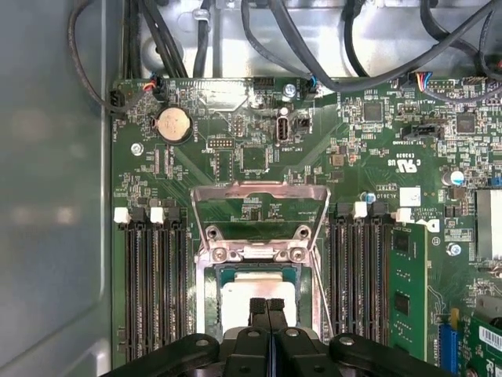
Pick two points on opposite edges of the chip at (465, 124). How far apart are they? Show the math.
Physical span ≈ 1.2 cm
Edges: (465, 113), (465, 133)
Span in the image = 133 - 113 = 20 px
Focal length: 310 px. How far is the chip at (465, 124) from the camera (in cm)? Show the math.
Depth = focal length · physical span / span in the image = 310 · 1.2 / 20 = 18.6 cm
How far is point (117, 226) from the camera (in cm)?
17.8
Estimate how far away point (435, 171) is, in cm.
19.1
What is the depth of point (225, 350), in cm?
10.8
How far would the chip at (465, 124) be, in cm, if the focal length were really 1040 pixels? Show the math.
Depth = focal length · physical span / span in the image = 1040 · 1.2 / 20 = 62.4 cm
